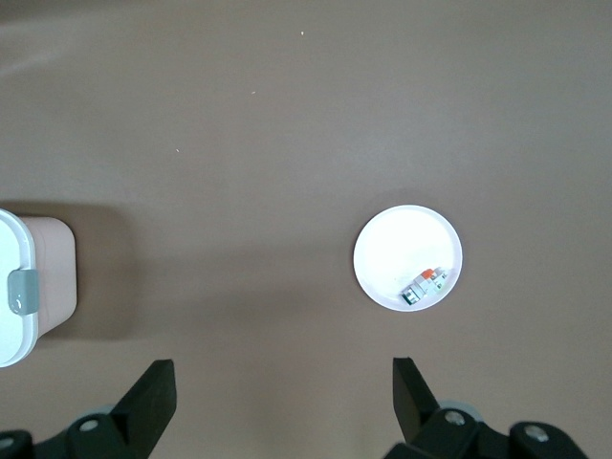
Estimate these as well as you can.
true distance pixel (65, 397) to pixel (299, 136) - 66.8 cm
camera range to pixel (554, 439) - 9.2 cm
pixel (85, 408) distance from pixel (554, 439) - 84.1 cm
